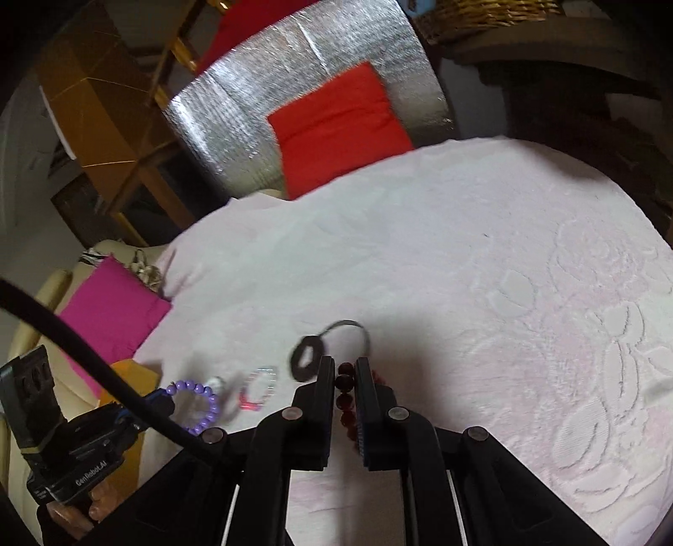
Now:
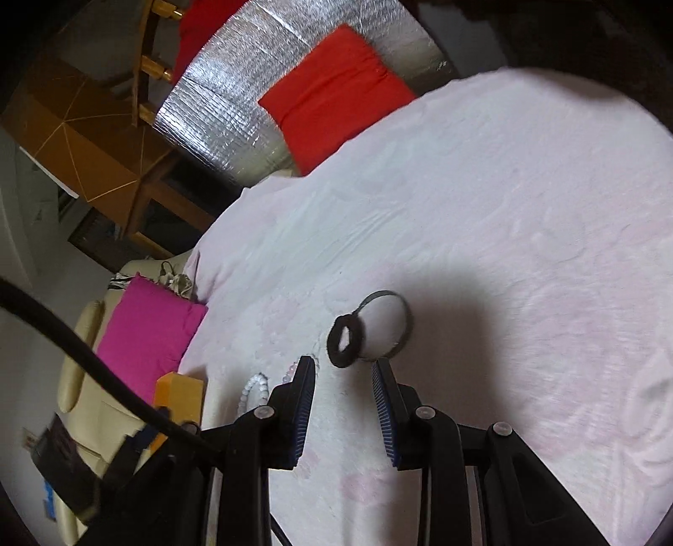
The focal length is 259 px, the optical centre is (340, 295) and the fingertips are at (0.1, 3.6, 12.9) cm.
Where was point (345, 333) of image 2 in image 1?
[307, 352]
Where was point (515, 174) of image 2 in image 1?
[486, 237]
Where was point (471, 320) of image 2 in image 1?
[422, 356]
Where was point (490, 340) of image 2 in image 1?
[436, 376]
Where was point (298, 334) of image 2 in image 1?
[261, 346]
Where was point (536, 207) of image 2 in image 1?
[497, 268]
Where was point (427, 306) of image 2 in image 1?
[385, 340]
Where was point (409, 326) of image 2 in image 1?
[366, 355]
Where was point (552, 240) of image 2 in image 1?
[505, 298]
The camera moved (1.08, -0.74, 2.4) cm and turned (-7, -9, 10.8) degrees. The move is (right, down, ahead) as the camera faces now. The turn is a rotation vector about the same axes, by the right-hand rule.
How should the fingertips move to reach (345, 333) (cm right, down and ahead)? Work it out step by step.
Match in image 1: (307, 352)
Lens distortion: too large to triangulate
Estimated depth ≈ 23.4 cm
Right of the camera = (x - centre x) · depth / focal length = (345 - 340) · 23.4 / 259 = 0.5 cm
Down from the camera = (y - centre y) · depth / focal length = (333 - 295) · 23.4 / 259 = 3.4 cm
Offset = (right, down, depth) - fingertips = (0.5, 3.4, 23.4) - (0.1, 3.6, 12.9) = (0.4, -0.2, 10.5) cm
Is that point where the fingertips would close? no
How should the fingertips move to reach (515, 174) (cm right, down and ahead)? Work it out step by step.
Match in image 1: (486, 237)
Lens distortion: too large to triangulate
Estimated depth ≈ 18.5 cm
Right of the camera ≈ 16.6 cm
Down from the camera ≈ -11.6 cm
Offset = (right, down, depth) - fingertips = (16.6, -11.6, 18.5) - (0.1, 3.6, 12.9) = (16.5, -15.2, 5.6) cm
Is that point where the fingertips would close? no
